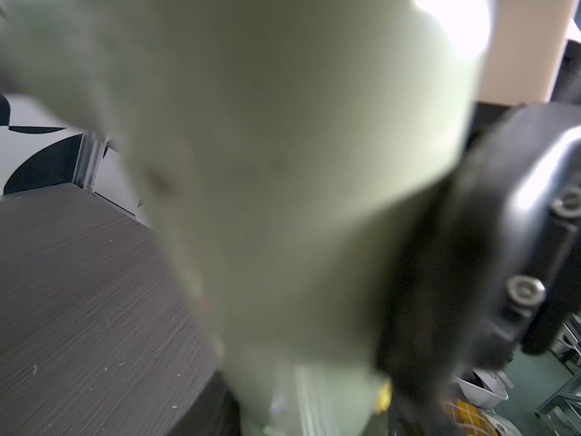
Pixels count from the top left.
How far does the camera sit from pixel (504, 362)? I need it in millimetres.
55
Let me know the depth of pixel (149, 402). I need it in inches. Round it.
14
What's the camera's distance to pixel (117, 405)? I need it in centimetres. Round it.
35
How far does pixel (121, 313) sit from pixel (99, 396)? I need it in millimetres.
128
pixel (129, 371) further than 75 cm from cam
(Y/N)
N
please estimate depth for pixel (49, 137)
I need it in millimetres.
578
